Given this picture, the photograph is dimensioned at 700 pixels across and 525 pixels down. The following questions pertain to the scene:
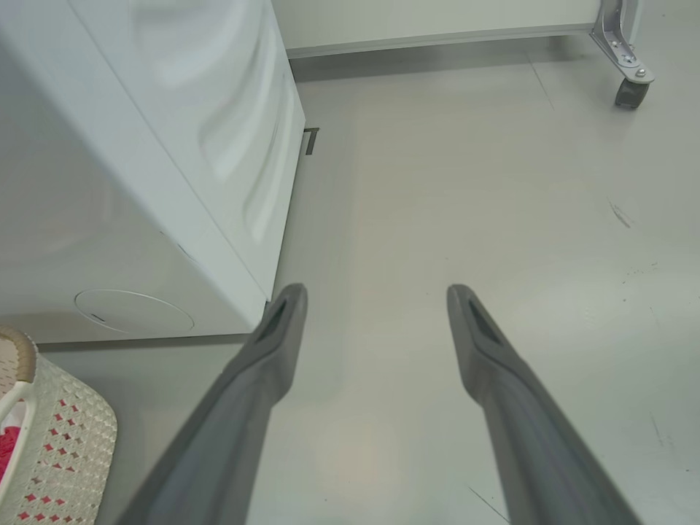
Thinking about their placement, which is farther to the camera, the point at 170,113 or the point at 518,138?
the point at 518,138

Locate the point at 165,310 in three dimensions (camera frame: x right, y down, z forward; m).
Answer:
(-0.177, 0.047, 0.346)

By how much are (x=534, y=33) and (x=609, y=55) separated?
137 millimetres

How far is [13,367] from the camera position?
0.340 meters

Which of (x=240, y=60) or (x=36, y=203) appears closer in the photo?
(x=36, y=203)

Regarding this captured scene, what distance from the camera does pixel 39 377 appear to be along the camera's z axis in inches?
11.04

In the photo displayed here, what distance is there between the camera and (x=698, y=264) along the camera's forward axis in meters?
0.383

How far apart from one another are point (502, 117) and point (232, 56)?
0.448m

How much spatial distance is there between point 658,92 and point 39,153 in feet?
2.736

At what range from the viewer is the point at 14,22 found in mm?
154

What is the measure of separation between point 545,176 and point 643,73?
0.797 feet

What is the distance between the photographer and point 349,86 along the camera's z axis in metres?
0.735

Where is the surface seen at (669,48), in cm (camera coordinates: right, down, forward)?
(63.1, -42.4, 66.0)

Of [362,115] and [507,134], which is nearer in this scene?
[507,134]

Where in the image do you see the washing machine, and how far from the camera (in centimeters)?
(77, 146), 19.4 centimeters

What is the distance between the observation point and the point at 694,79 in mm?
589

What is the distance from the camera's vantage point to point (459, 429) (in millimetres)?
325

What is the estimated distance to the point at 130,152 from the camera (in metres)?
0.223
